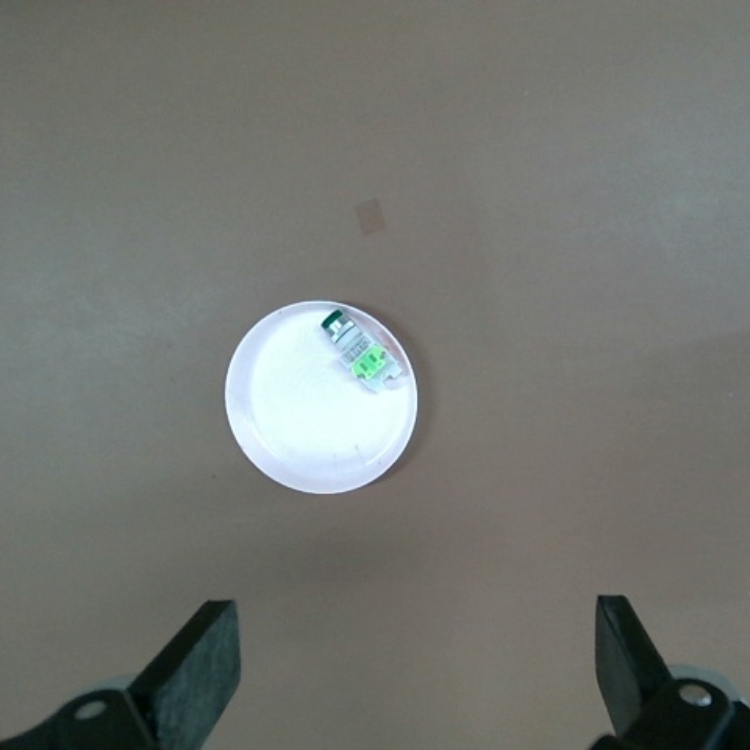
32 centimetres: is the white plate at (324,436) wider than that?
no
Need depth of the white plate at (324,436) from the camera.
59.5 centimetres
